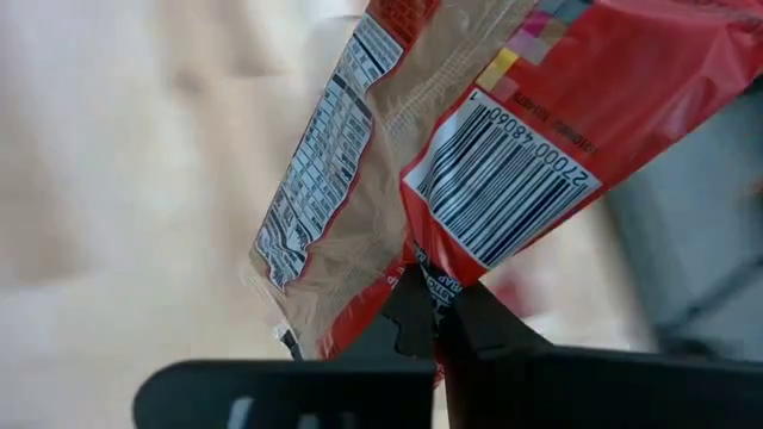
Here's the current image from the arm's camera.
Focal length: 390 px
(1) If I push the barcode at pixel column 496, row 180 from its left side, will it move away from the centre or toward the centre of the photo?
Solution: away from the centre
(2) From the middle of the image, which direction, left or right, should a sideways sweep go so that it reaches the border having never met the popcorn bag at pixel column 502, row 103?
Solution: left
